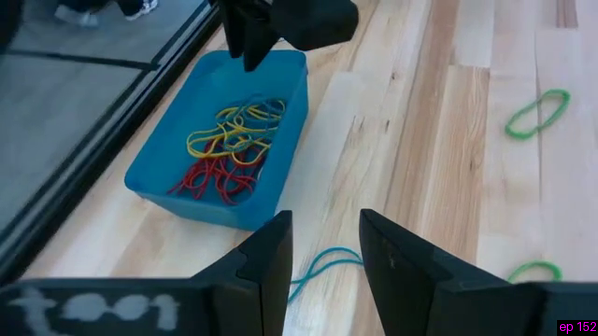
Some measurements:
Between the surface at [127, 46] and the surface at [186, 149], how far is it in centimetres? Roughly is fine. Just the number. 245
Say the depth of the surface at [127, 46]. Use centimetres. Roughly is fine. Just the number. 227
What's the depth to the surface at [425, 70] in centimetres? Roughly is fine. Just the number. 36
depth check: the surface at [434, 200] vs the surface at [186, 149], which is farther surface at [186, 149]
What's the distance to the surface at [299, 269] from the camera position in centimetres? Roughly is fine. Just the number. 26
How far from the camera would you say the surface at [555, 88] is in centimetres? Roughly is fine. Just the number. 31
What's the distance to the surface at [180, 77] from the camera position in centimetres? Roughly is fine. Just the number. 44
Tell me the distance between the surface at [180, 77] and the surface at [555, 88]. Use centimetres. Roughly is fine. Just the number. 46
